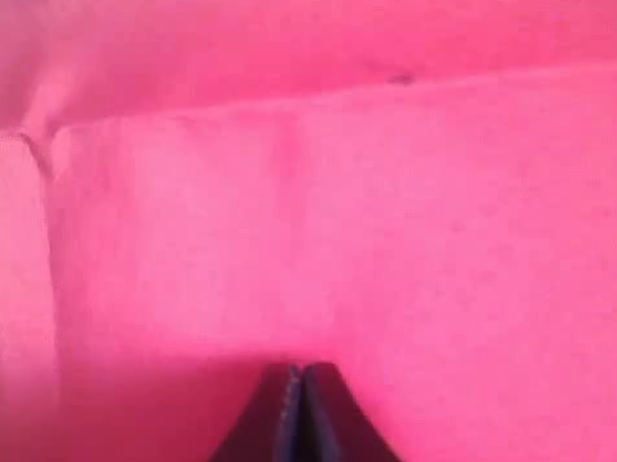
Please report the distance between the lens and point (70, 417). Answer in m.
0.121 m
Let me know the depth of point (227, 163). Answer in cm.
12.3 cm
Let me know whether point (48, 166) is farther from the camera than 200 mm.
no
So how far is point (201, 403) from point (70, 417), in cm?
2.6 cm
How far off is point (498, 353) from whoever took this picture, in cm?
11.2 cm
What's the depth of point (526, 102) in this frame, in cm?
11.7 cm
